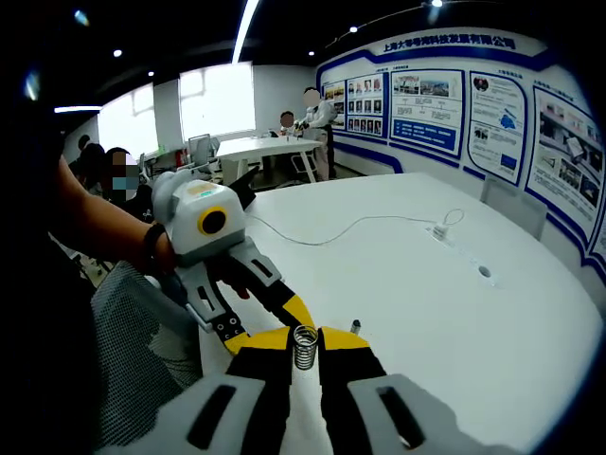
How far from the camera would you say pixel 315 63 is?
11.364 feet

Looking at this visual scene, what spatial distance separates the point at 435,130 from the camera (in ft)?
5.84

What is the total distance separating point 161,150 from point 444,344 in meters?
5.02

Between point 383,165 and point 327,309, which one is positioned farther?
point 383,165

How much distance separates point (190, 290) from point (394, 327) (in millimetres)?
282

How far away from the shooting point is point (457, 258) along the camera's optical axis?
1.279 ft

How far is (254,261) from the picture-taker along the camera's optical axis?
0.20 m

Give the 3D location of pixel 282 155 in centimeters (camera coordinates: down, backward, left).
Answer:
(-108.1, -259.8, 33.0)

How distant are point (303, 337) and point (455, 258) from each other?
0.46 metres

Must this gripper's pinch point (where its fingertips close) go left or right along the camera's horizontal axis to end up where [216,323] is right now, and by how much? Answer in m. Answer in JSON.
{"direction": "left", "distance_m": 0.078}

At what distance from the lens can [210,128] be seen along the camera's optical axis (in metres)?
3.58

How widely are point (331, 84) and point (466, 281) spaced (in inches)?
175.13

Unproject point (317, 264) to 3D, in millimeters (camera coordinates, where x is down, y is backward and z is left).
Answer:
(62, -401, -22)

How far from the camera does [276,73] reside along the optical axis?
3433 millimetres

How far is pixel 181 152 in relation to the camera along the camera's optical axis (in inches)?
134.24

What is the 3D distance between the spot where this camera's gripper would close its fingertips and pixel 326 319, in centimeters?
18.1

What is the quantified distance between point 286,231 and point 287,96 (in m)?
4.61

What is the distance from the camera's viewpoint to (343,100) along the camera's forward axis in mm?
3212

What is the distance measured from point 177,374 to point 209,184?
0.26 m

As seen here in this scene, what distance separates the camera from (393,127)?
2399 mm

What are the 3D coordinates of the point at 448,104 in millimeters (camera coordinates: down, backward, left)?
(-1448, -1447, -1585)

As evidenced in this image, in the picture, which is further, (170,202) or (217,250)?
(217,250)

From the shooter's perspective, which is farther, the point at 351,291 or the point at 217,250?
the point at 351,291

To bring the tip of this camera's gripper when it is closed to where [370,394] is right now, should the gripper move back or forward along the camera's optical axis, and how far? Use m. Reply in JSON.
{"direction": "back", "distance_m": 0.081}

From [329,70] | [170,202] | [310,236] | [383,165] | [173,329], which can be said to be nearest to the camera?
[170,202]

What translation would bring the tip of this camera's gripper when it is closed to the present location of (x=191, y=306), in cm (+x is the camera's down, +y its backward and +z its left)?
(0.0, -1.8, 10.3)

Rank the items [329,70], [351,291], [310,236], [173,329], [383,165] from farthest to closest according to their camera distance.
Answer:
[329,70] > [383,165] > [310,236] > [351,291] > [173,329]
